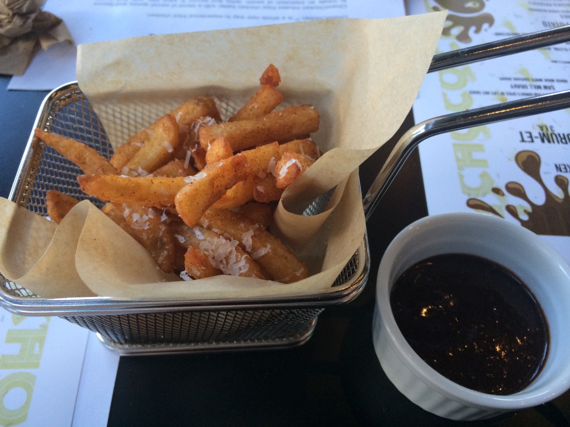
Question: Work out how far the dark chocolate sauce at (471, 322) is from the crispy golden fry at (263, 128). Give it in millimeters. Tell me briefly.
Answer: It's about 105 mm.

Question: What is the distance between the camera and the mesh side panel at (198, 327), in millimeters? Tell me briefly.
Answer: Close to 212 mm.

Question: I'm about to grab the dark chocolate sauce. How wide is it, in millimeters? Tell me briefly.
Answer: It measures about 58 mm.

Question: How long is the crispy golden fry at (263, 128) in reality, in millimeters? Tell me briefly.
Answer: That's around 47 mm.

Question: Tell me how far into the scene the crispy golden fry at (263, 128) sits, measured from the camera. Give it in millimeters. Tell me briefly.
Answer: About 223 mm from the camera.

Question: Estimate the crispy golden fry at (263, 128)'s real width, not how big it looks in the image. Give it in millimeters. Tell me briefly.
Answer: It's about 11 mm across.

Question: Work out how far the dark chocolate sauce is from the camera's viewpoint. Give it in millimeters. Tell me briefly.
Answer: The depth is 198 mm.

